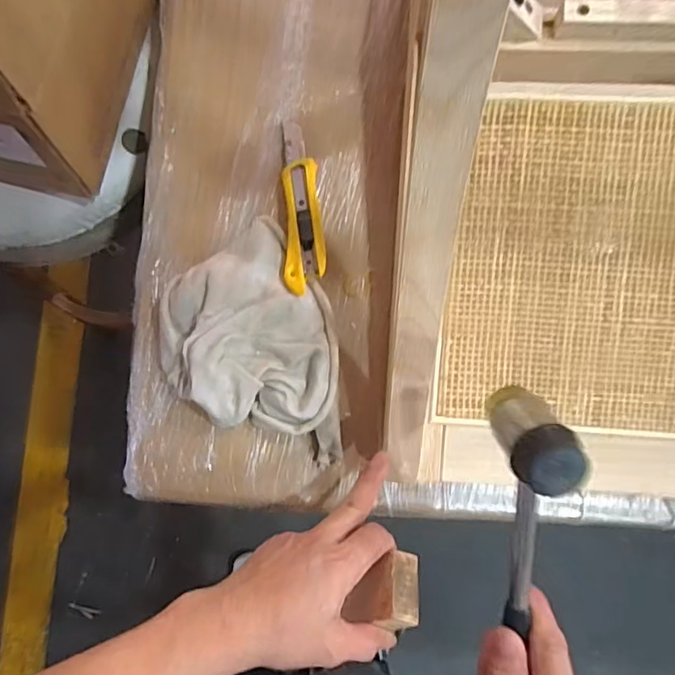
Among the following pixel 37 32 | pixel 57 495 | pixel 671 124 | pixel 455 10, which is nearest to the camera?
pixel 455 10

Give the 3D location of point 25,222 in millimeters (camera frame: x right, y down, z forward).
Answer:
(-363, -132, 614)

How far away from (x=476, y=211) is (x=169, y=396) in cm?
31.4

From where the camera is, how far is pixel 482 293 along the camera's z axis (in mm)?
490

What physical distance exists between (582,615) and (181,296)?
1190 millimetres

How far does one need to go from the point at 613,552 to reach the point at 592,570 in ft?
0.198

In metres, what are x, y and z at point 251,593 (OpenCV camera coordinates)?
(-0.058, 0.173, 0.349)

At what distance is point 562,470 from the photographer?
11.45 inches

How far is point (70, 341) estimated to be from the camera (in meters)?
1.266

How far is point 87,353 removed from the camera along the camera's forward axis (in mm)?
1269

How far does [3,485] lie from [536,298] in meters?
1.340

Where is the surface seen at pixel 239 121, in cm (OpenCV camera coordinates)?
(-10.1, -21.2, 56.4)

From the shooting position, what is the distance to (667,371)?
495mm

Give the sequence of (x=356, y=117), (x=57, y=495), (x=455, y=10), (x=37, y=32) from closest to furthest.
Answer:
1. (x=455, y=10)
2. (x=37, y=32)
3. (x=356, y=117)
4. (x=57, y=495)

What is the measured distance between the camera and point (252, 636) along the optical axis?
0.329 meters

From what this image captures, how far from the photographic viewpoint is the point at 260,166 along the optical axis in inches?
21.76

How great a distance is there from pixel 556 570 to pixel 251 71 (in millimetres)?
1157

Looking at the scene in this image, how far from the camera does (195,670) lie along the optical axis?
0.311 meters

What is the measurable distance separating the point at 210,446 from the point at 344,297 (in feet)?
0.616

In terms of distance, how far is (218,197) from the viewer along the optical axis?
54.7cm

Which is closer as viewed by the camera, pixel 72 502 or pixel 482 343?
pixel 482 343

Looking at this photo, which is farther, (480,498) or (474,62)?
(480,498)
